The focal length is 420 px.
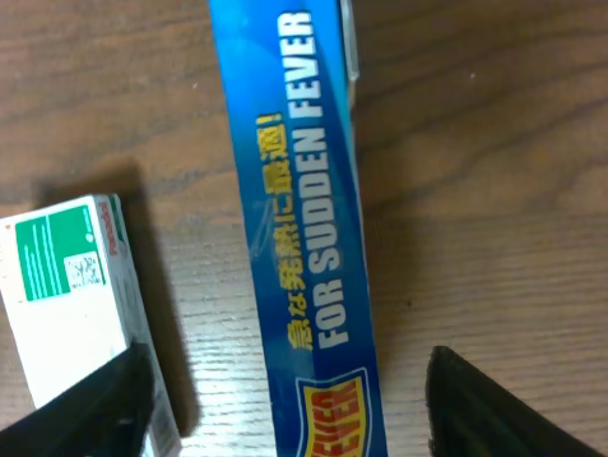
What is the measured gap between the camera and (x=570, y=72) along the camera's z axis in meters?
0.164

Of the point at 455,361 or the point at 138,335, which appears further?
the point at 138,335

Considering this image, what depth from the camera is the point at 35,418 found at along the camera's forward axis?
2.36 inches

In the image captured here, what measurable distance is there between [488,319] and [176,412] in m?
0.147

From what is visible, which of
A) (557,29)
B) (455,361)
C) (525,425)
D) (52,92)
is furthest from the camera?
(52,92)

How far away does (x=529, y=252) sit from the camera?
17.2 centimetres

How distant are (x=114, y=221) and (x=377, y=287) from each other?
11.6cm

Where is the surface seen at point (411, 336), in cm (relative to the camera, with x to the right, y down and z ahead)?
(4.6, 4.6, 17.9)

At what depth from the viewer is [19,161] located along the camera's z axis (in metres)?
0.189

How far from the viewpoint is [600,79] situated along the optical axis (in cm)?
16.4

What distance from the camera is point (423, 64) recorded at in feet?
0.555

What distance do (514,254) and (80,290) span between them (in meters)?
0.176

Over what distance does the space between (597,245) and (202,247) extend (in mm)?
164

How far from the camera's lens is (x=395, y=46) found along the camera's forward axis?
16.9 centimetres

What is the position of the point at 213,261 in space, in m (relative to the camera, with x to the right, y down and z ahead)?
(-0.041, 0.015, 0.184)

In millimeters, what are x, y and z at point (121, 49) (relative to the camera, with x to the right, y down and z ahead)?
(-81, -80, 180)

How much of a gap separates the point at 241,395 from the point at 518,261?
133mm

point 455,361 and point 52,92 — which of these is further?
point 52,92

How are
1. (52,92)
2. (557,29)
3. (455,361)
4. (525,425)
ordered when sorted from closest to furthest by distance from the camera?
1. (525,425)
2. (455,361)
3. (557,29)
4. (52,92)

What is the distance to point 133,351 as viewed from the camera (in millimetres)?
85

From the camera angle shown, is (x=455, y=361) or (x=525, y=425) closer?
(x=525, y=425)

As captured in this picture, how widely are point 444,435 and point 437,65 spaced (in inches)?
5.46

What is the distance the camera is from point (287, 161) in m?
0.107
